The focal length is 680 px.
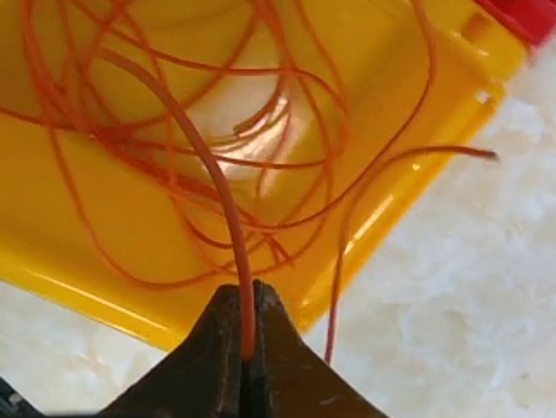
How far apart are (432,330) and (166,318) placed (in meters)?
0.169

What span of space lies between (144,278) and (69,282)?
0.027 m

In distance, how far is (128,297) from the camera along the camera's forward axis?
7.08 inches

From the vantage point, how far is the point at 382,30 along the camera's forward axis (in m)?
0.234

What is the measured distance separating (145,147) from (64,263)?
0.239ft

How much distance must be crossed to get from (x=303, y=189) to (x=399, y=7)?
0.102 meters

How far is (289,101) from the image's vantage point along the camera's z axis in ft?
0.784

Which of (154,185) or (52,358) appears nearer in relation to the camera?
(154,185)

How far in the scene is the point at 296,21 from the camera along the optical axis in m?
0.226

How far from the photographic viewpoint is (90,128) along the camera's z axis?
0.744 feet

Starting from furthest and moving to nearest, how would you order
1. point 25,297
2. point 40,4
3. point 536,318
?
1. point 536,318
2. point 25,297
3. point 40,4

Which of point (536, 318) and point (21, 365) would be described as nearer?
point (21, 365)

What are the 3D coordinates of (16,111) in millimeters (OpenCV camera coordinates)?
(-87, -32, 219)

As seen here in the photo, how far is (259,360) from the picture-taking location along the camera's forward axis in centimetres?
9.7

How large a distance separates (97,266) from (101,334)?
0.106 m

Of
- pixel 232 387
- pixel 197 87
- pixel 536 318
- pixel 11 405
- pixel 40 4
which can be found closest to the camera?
pixel 232 387

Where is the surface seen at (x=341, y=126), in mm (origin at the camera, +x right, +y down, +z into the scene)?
(22, -29, 240)

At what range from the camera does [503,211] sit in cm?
29.2

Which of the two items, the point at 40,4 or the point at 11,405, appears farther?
the point at 11,405

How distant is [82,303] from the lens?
17.3cm

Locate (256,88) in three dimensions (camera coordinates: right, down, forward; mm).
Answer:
(-8, -42, 236)

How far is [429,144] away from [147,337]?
0.346 ft

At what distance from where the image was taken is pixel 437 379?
33.4 centimetres
